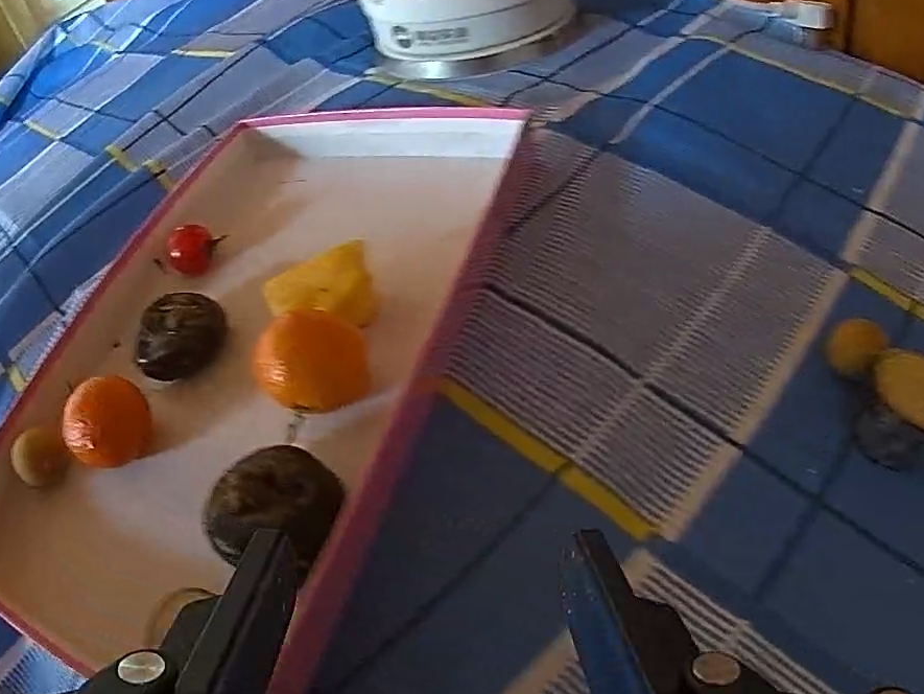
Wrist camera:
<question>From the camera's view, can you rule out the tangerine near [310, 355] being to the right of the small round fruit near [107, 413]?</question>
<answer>no</answer>
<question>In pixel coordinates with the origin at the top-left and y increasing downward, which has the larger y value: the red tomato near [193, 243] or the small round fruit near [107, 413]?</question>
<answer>the small round fruit</answer>
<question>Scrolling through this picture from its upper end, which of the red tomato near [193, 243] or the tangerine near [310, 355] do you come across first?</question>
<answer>the red tomato</answer>
